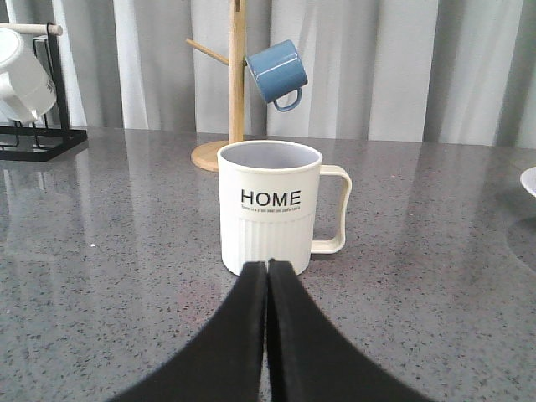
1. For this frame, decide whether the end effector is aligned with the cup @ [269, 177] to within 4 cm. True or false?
true
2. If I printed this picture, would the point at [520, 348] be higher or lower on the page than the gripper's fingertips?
lower
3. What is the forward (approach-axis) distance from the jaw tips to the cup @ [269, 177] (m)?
0.173
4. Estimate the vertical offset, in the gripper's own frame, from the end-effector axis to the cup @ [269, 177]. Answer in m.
down by 0.020
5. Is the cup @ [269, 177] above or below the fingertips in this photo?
above
